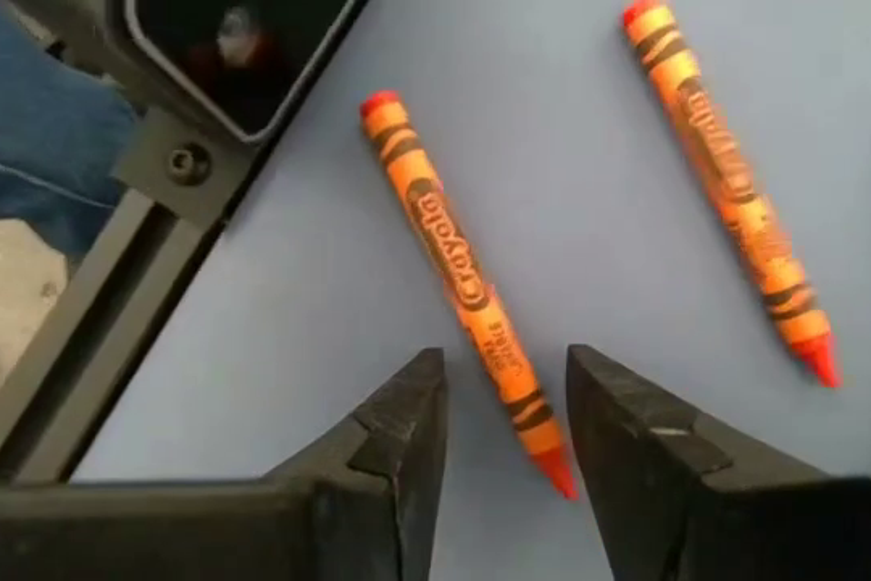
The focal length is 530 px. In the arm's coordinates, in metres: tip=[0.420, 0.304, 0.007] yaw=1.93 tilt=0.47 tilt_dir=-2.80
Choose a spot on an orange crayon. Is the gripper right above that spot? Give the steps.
Orange crayon: pixel (473, 296)
Going straight down, the gripper lands at: (508, 380)
Gap right in the image ≈ -0.008 m
Gap up in the image ≈ 0.017 m
Image right, in the arm's axes = (cos(yaw), sin(yaw)) = (cos(1.93), sin(1.93)) = (-0.352, 0.936)
Image up, in the arm's axes = (-sin(yaw), cos(yaw)) = (-0.936, -0.352)
Move = gap right × image right + gap up × image up = -0.008 × (-0.352, 0.936) + 0.017 × (-0.936, -0.352) = (-0.013, -0.013) m
New position = tip + move = (0.420, 0.304) + (-0.013, -0.013) = (0.407, 0.291) m
Length of the move = √((-0.013)² + (-0.013)²) = 0.018 m
Lined up (within 0.02 m)? 0.018 < 0.02, so yes
